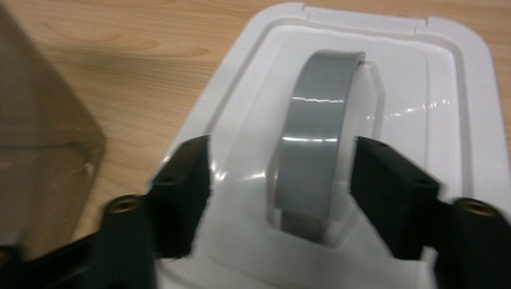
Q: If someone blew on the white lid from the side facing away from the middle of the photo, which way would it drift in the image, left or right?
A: left
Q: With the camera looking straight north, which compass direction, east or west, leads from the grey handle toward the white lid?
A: east
